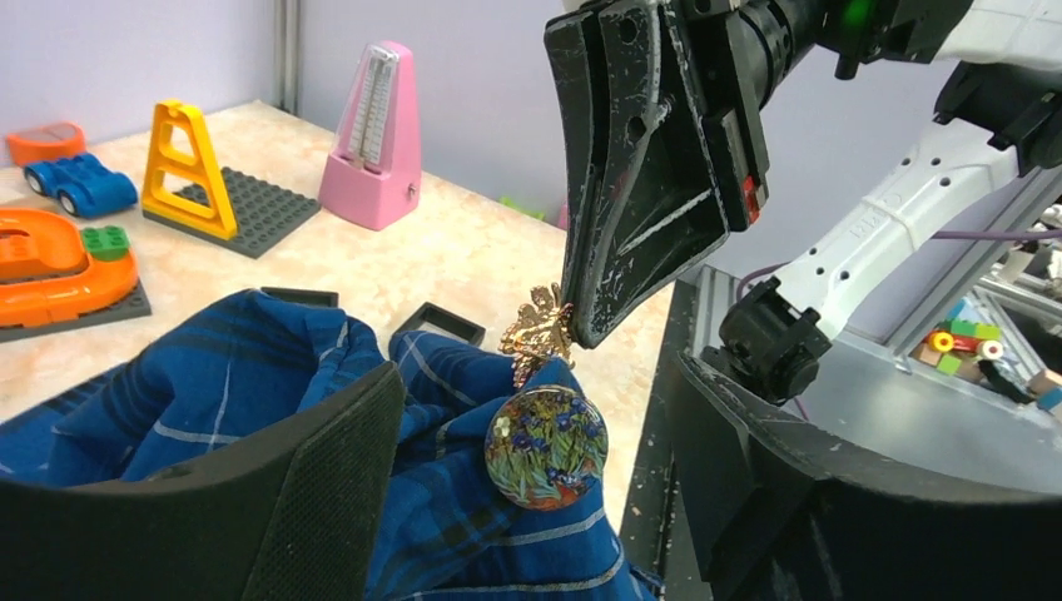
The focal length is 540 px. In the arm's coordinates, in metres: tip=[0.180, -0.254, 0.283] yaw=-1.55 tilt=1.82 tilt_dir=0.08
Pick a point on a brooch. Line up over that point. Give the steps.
Brooch: at (546, 430)
Spot straight below the gripper: (501, 487)
Gap right in the image ≈ 0.011 m
Gap up in the image ≈ 0.011 m
Image right, in the arm's axes = (cos(yaw), sin(yaw)) = (cos(-1.55), sin(-1.55)) = (0.021, -1.000)
Image up, in the arm's axes = (-sin(yaw), cos(yaw)) = (1.000, 0.021)
Move = gap right × image right + gap up × image up = 0.011 × (0.021, -1.000) + 0.011 × (1.000, 0.021) = (0.011, -0.011) m
Goal = tip + move = (0.180, -0.254) + (0.011, -0.011) = (0.191, -0.265) m
Length of the move = √(0.011² + (-0.011)²) = 0.016 m
Already lined up (within 0.02 m)? 0.016 < 0.02, so yes
